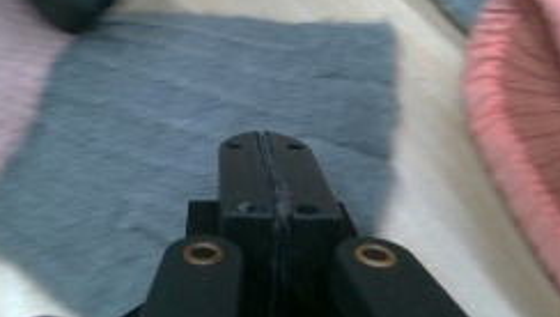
| camera-to-point <104, 161> distance | 14.5 centimeters. |
| point <499, 276> z distance from camera | 13.4 centimeters. |
| camera-to-point <129, 79> distance | 15.8 centimeters. |
| estimated depth of point <444, 143> | 15.0 centimeters. |
| range to point <496, 17> | 13.5 centimeters. |
| distance between point <129, 79> and point <496, 17> | 10.7 centimeters. |
